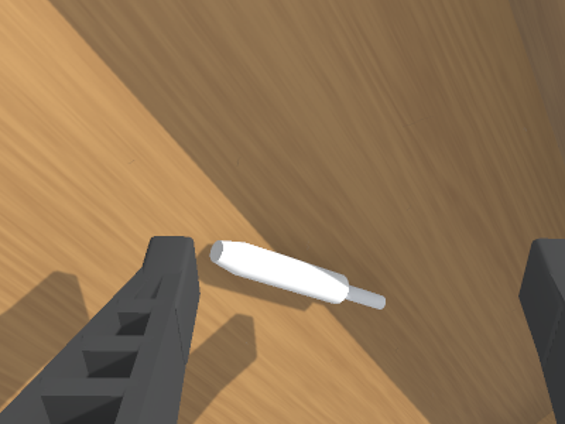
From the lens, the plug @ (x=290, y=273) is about 0.172 m away.
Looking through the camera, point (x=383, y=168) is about 0.175 m away.
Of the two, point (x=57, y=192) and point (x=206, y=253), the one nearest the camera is point (x=57, y=192).
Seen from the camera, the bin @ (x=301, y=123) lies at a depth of 0.158 m.
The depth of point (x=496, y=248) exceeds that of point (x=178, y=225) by 0.051 m.
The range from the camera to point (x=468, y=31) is 0.161 m.
